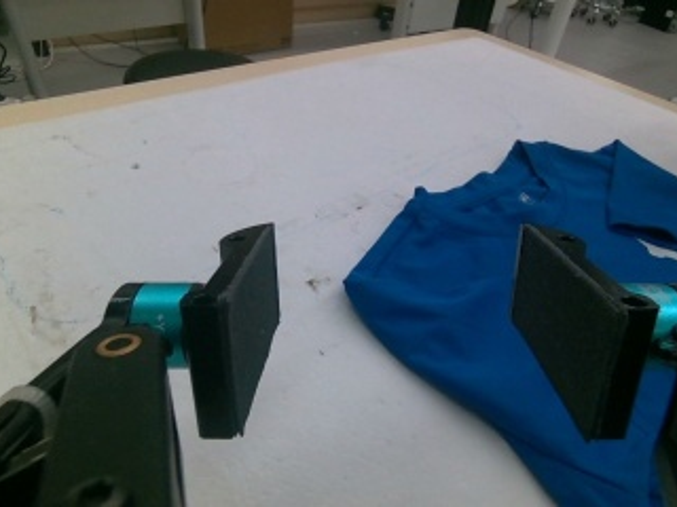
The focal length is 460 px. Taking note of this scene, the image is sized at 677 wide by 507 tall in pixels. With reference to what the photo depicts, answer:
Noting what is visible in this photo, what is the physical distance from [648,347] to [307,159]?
11.26 inches

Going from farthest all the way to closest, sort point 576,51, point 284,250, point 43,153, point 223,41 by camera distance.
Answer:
point 576,51
point 223,41
point 43,153
point 284,250

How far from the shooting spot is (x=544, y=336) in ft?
0.309

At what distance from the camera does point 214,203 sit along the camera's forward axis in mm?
285

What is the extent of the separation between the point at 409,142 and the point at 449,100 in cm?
10.8

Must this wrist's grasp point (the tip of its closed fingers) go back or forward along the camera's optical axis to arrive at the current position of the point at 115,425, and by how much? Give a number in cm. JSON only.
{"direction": "back", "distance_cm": 5.6}

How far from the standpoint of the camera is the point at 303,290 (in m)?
0.238

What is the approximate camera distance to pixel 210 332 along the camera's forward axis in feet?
0.250

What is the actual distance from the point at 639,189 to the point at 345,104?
0.823 ft

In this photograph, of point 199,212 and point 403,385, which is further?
point 199,212

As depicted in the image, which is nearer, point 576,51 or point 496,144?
point 496,144

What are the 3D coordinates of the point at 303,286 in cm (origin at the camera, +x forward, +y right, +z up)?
(23.9, -1.8, -1.7)

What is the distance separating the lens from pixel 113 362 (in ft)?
0.217

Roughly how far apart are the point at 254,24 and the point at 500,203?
228.2 cm

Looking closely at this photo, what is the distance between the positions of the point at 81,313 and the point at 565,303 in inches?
8.13

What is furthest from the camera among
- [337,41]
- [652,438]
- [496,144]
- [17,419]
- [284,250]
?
[337,41]

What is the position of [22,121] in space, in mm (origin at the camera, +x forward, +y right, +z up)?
(339, -229, 96)

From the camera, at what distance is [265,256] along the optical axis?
0.327 ft

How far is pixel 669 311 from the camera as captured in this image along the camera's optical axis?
3.02 inches

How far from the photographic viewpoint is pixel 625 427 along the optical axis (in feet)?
0.247

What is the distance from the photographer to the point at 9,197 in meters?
0.272

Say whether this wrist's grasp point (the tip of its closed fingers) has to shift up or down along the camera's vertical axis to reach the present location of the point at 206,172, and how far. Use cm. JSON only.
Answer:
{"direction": "up", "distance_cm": 5.6}

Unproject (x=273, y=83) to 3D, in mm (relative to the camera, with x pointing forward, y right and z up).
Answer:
(434, -60, 160)

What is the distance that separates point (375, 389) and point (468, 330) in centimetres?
5.8

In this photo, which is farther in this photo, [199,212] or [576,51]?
[576,51]

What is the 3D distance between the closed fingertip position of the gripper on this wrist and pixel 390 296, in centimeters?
12.0

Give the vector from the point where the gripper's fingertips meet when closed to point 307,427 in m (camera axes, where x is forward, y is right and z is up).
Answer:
(0.071, -0.026, -0.067)
